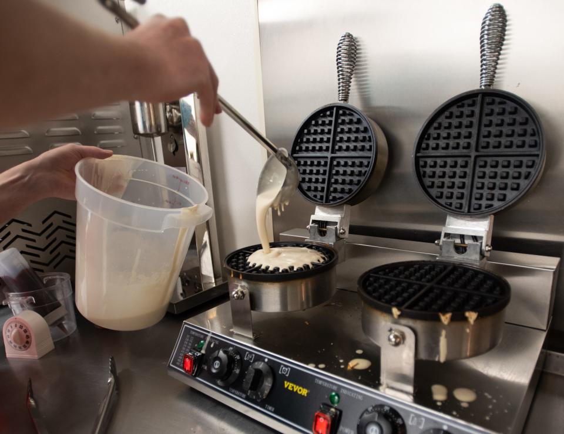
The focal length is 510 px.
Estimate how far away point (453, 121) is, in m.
0.779
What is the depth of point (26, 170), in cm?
92.9
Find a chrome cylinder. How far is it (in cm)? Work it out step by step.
Location: (437, 334)
Endpoints: (363, 327), (500, 339)
Span in the image = √((500 - 363)² + (339 - 327)²) = 138 px
True span ≈ 15.5 cm
Depth = focal length · true span / span in the image = 510 · 15.5 / 138 = 57.3 cm
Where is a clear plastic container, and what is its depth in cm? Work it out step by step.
Location: (132, 237)
Endpoints: (116, 329), (146, 160)
Span in the image = √((146 - 116)² + (329 - 160)²) = 172 px
True span ≈ 26.1 cm
Depth = focal length · true span / span in the image = 510 · 26.1 / 172 = 77.4 cm
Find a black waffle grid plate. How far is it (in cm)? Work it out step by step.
Location: (433, 289)
Endpoints: (358, 285), (510, 294)
Span in the image = √((510 - 358)² + (294 - 285)²) = 152 px
True span ≈ 19.1 cm
Depth = focal length · true span / span in the image = 510 · 19.1 / 152 = 64.1 cm
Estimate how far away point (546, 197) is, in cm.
76.0
